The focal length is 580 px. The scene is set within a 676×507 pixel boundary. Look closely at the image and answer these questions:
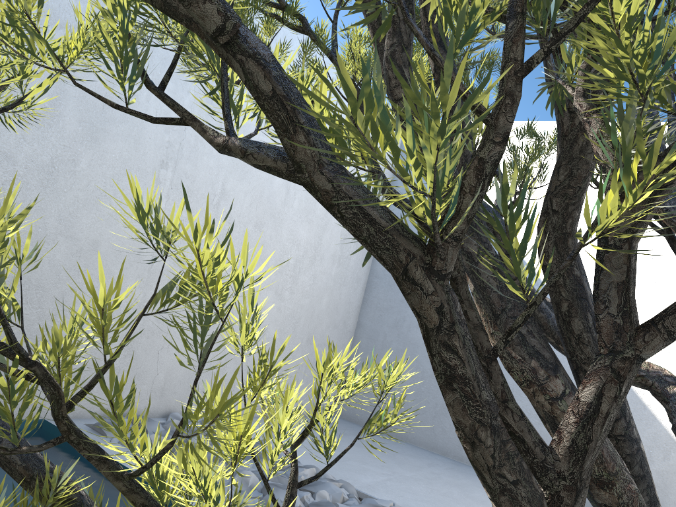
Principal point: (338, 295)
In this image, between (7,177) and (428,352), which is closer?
(428,352)

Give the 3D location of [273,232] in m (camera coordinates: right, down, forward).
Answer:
(-0.46, -0.45, 4.16)

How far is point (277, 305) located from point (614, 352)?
4140 mm

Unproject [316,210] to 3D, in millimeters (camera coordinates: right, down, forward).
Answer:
(-166, -655, 4505)

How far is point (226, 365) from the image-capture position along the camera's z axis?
401 centimetres

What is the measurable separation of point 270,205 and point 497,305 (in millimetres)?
3679

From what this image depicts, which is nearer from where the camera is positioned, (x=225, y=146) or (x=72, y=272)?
(x=225, y=146)

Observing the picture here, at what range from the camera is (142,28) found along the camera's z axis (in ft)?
0.88

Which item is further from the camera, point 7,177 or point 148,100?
point 148,100

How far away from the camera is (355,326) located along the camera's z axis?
5.24 metres

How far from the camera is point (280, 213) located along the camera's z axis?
4.18m

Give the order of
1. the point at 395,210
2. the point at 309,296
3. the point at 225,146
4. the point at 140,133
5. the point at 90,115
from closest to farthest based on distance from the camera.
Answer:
the point at 225,146 → the point at 90,115 → the point at 140,133 → the point at 309,296 → the point at 395,210

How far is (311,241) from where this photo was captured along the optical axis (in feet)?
14.9

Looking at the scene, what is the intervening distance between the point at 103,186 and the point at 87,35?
111 inches

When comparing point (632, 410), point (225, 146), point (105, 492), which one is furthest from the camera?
point (632, 410)

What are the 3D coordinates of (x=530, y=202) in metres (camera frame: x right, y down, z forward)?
(1.50, -0.73, 4.56)

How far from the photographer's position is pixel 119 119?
10.0 ft

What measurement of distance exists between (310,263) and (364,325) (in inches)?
37.2

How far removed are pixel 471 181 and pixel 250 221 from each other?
3.83m

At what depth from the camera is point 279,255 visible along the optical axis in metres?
4.25

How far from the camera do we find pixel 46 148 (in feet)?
9.12

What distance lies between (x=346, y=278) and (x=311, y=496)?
8.02 feet

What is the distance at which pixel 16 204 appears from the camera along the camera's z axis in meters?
2.71
